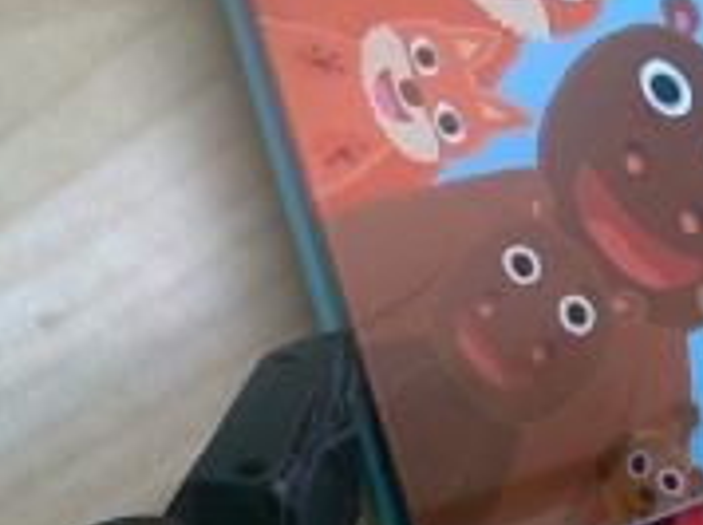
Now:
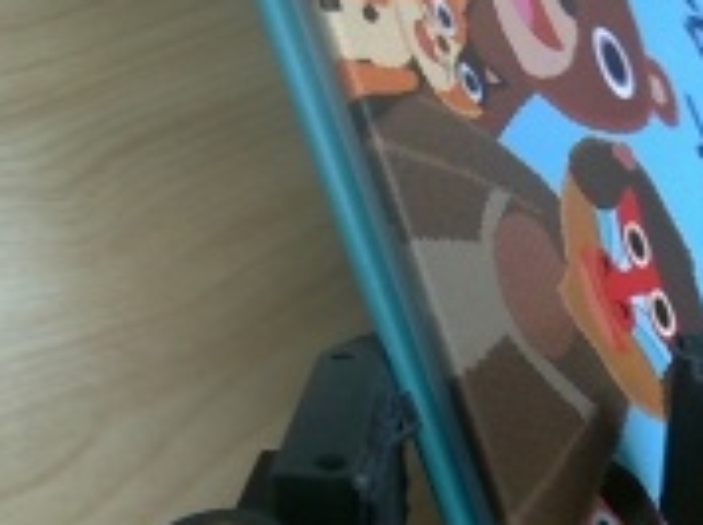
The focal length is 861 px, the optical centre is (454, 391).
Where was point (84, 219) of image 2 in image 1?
out of view
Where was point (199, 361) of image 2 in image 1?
out of view
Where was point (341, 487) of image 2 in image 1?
on the gripper
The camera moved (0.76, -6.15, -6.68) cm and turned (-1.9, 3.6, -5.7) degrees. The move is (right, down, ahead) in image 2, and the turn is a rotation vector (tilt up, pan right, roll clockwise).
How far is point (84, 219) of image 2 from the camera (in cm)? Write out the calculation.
Match in image 1: out of view, so can't triangulate
Depth ~ 17.5 cm
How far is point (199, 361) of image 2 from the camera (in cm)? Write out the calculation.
Match in image 1: out of view, so can't triangulate
Depth ~ 18.2 cm
